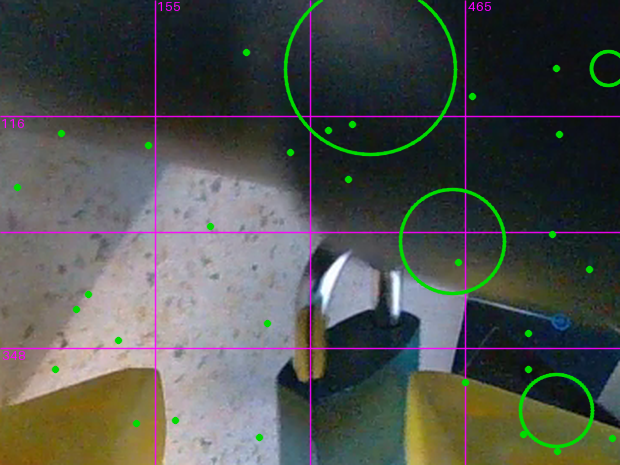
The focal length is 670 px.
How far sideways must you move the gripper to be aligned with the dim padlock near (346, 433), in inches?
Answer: right: 0.3 in
